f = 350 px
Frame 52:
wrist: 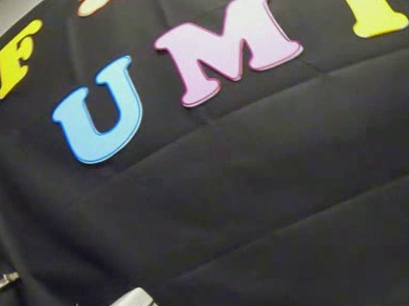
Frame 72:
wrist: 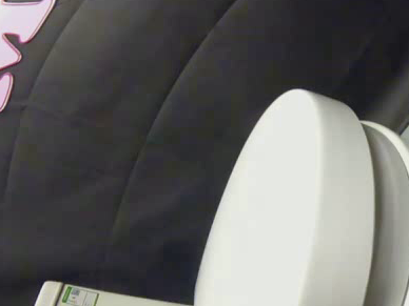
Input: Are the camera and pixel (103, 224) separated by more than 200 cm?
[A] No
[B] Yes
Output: A
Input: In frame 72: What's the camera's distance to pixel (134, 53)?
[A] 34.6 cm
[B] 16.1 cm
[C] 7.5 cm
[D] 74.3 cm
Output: D
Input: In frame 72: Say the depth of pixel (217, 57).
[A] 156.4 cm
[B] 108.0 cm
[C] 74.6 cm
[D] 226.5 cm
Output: C
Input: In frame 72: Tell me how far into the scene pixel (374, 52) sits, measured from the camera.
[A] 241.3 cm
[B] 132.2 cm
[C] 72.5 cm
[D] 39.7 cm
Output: C
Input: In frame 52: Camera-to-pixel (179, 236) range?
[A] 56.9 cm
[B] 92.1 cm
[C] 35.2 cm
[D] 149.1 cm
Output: B
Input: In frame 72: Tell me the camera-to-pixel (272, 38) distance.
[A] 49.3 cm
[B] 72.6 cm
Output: B
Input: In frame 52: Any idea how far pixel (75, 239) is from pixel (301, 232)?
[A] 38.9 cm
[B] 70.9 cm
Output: B
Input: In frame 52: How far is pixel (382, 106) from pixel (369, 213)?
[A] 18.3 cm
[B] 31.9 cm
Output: B
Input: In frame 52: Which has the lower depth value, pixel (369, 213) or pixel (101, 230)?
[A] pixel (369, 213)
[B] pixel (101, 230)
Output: A
